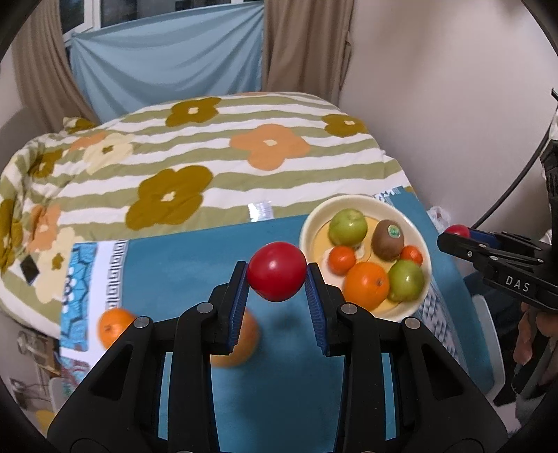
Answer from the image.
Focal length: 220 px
Input: Depth-wise, pixel <149, 215> or pixel <308, 221>: which comes first? Answer in a sentence.
Output: Pixel <308, 221> is closest.
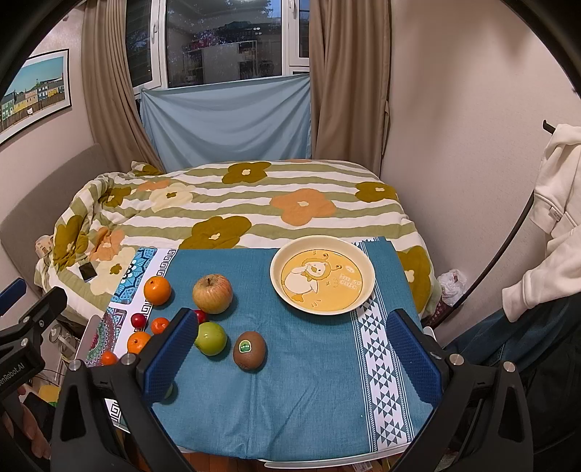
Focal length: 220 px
Input: Depth-wise, pixel <278, 93> or pixel <246, 326>: which comes first? Answer in a sentence.
Output: Pixel <246, 326> is closest.
